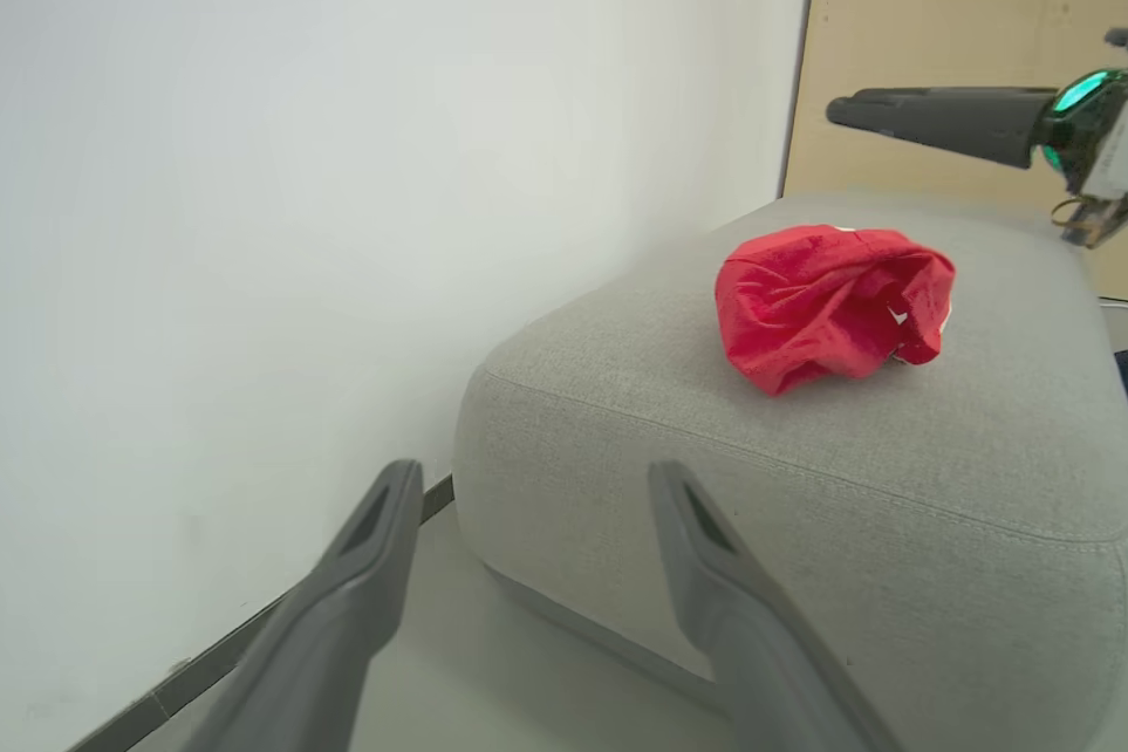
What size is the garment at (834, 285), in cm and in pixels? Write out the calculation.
Real span: about 10.8 cm
Edges: (821, 225), (854, 377)
Span in the image = sqrt((854 - 821)^2 + (377 - 225)^2) = 156 px
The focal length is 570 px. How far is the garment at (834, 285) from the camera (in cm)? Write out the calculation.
Distance = focal length * real span / span in the image = 570 * 10.8 / 156 = 39.5 cm
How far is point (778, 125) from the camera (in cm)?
163.6
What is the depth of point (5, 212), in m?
0.390
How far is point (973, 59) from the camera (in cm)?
121.4
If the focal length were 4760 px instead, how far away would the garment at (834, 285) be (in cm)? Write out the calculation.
Distance = focal length * real span / span in the image = 4760 * 10.8 / 156 = 329.5 cm
